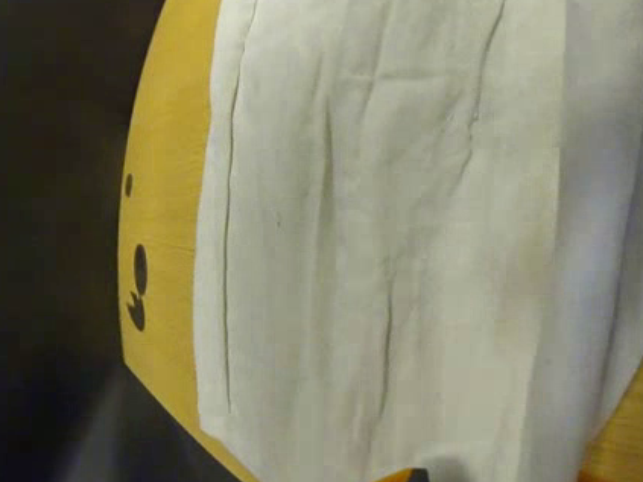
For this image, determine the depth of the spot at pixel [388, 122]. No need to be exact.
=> 17 cm
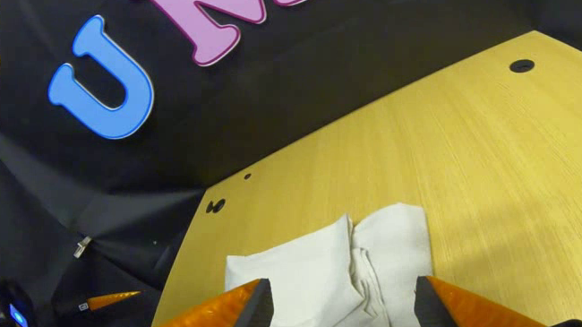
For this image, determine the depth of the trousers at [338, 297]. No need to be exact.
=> 32 cm
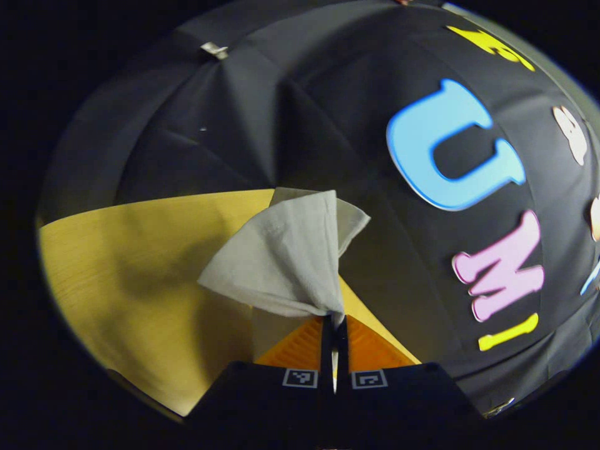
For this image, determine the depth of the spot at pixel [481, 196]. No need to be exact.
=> 31 cm
